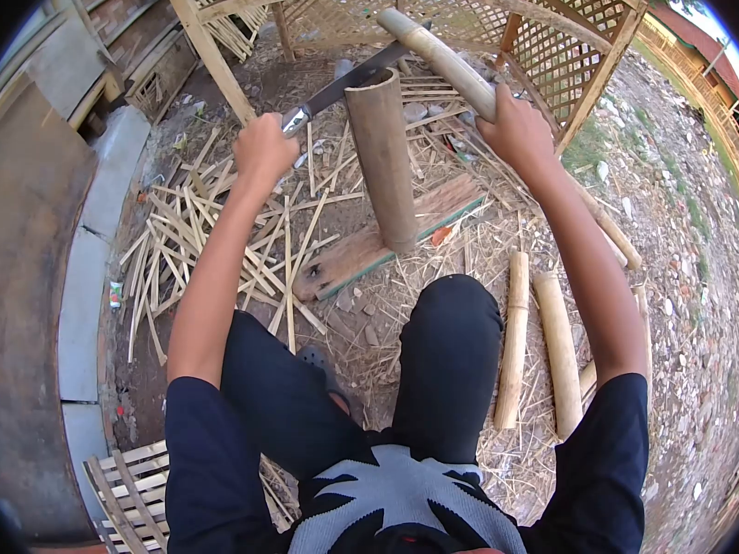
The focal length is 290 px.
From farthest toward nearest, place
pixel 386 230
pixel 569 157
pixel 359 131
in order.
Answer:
pixel 569 157, pixel 386 230, pixel 359 131

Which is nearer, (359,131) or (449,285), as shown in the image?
(449,285)

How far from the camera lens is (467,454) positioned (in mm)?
401

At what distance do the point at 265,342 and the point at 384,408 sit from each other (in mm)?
473

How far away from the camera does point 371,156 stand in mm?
475

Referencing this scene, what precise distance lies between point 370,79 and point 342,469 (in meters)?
0.642

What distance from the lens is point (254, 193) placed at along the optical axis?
30.8 cm

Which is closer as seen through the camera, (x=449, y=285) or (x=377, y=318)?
(x=449, y=285)

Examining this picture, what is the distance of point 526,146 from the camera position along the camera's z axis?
0.257 metres

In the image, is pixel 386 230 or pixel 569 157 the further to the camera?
pixel 569 157

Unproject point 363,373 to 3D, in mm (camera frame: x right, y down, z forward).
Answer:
(-18, 270, 763)

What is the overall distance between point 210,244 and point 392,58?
396mm

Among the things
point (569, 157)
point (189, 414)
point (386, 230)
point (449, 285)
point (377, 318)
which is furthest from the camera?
point (569, 157)

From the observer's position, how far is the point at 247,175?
12.05 inches

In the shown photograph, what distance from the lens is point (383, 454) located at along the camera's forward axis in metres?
0.401

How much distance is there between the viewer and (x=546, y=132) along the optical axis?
10.08 inches

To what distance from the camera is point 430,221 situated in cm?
86.5

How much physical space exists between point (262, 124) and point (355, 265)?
1.776 ft

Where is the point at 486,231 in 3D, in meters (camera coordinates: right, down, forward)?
(0.393, -0.156, 0.895)

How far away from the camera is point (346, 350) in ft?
2.571

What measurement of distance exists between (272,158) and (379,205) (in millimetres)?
338

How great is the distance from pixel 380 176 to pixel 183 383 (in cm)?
47.3

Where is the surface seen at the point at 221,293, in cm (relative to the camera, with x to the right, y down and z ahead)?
(-16.7, 1.8, 28.8)
